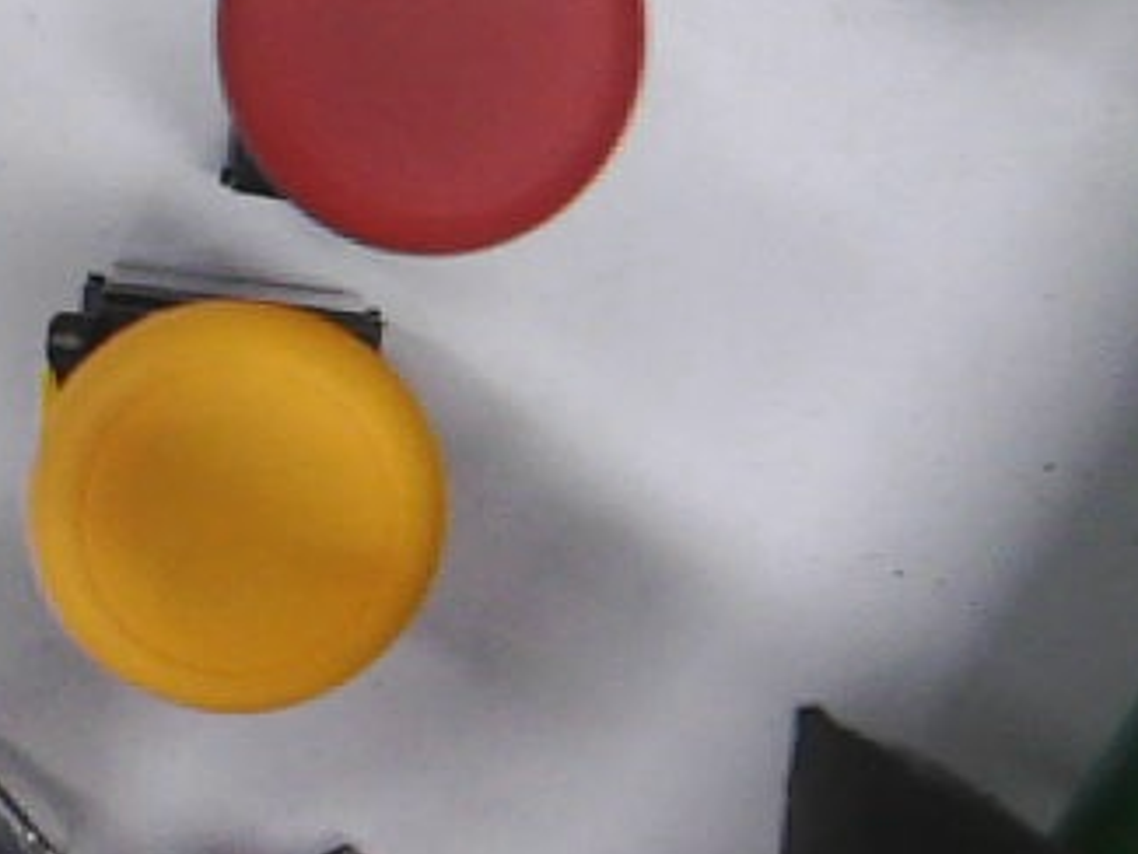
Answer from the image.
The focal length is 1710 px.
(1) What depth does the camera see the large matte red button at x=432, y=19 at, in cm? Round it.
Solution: 15 cm or so.
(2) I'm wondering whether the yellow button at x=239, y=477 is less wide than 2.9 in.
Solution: Yes.
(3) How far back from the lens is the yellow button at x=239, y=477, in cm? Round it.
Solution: Maybe 15 cm.
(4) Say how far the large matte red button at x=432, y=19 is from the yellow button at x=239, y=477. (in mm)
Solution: Around 44 mm.
